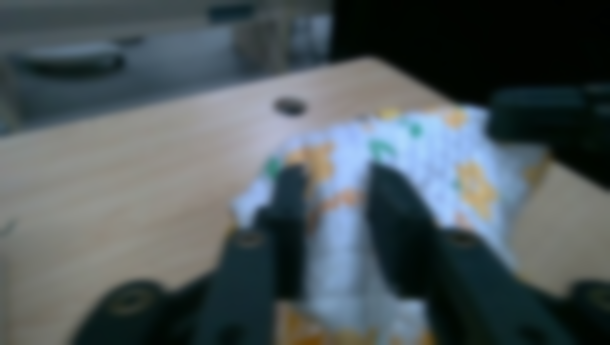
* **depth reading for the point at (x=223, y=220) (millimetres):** 292
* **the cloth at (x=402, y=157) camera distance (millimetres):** 135
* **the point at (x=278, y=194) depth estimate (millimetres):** 86
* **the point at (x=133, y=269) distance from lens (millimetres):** 248
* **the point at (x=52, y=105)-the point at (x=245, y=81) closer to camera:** point at (x=52, y=105)
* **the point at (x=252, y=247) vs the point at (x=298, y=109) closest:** point at (x=252, y=247)
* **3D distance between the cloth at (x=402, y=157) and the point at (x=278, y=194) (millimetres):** 71
